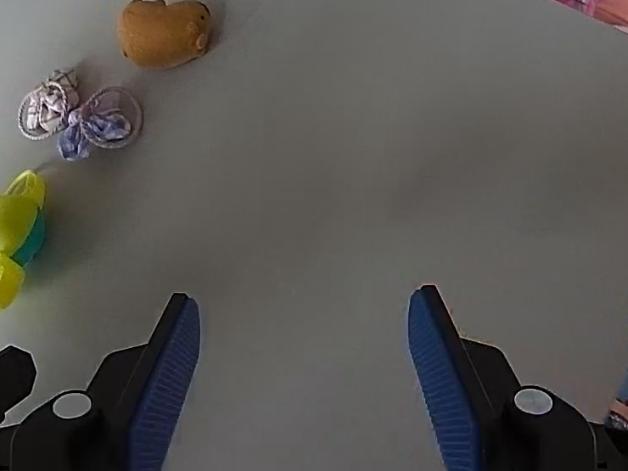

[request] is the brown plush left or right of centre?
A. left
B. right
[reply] A. left
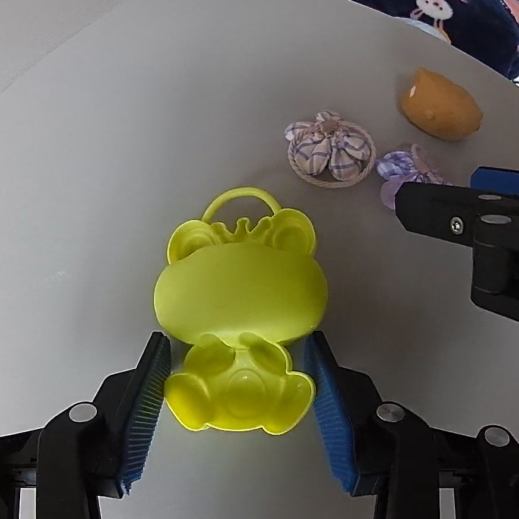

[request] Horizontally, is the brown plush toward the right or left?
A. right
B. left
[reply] A. right
